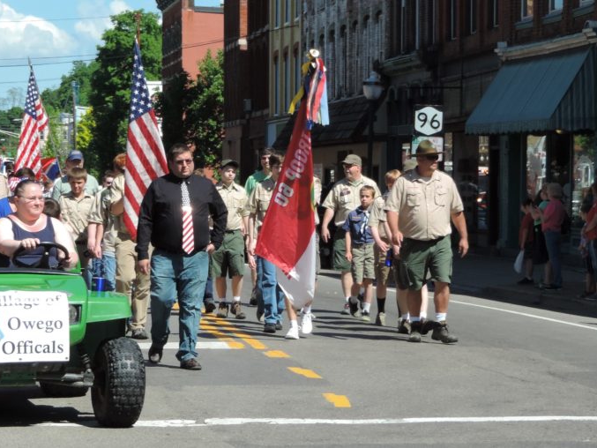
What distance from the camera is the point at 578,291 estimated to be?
21158mm

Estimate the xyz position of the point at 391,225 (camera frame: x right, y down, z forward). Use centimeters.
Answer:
(90, 1, 1362)

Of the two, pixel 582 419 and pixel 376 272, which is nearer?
pixel 582 419

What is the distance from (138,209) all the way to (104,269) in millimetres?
1106

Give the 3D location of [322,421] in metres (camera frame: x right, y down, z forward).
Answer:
(0.15, 1.24, 8.85)

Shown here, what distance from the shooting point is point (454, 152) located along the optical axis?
34860 millimetres

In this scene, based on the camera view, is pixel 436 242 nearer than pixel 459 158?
Yes

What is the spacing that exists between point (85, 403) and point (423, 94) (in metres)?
26.7

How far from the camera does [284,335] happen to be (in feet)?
47.0

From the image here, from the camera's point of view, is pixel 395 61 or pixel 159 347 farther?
pixel 395 61

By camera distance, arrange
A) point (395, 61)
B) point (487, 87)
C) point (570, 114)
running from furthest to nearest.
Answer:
point (395, 61)
point (487, 87)
point (570, 114)

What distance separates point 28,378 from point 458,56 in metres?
26.8

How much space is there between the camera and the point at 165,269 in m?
11.4

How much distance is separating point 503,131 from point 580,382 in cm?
1833

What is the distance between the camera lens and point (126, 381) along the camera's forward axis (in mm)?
8277

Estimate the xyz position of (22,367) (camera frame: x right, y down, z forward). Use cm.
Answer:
(-160, 83, 819)

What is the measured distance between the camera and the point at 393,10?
1562 inches

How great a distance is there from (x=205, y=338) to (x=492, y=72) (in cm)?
1920

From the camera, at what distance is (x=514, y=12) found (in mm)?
30488

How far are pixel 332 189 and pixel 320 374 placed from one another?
5.23m

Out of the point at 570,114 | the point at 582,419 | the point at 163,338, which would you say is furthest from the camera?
the point at 570,114

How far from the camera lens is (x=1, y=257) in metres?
9.69

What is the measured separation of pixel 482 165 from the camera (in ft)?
109
